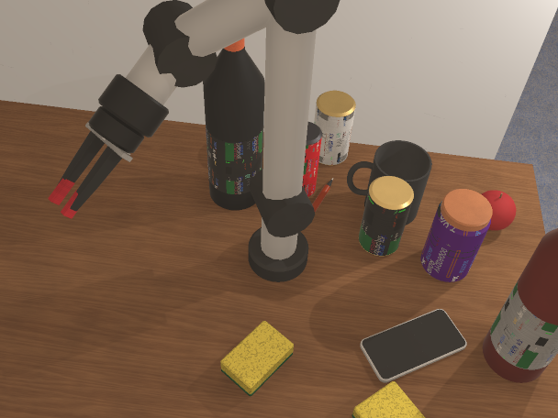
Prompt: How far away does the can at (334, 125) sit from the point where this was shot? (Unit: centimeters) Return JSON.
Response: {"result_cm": 105.7}

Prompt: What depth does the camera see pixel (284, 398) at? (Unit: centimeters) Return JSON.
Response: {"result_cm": 85.4}

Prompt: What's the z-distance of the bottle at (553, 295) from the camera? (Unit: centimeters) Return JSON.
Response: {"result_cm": 73.0}

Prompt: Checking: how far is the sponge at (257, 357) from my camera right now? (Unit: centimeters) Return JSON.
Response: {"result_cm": 86.0}

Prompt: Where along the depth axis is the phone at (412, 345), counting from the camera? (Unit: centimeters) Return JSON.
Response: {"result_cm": 90.3}

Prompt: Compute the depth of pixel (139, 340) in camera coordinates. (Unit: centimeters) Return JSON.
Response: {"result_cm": 90.0}

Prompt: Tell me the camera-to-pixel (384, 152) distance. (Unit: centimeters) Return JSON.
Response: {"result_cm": 103.1}

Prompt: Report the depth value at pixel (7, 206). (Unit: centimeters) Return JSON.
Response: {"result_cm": 104.5}

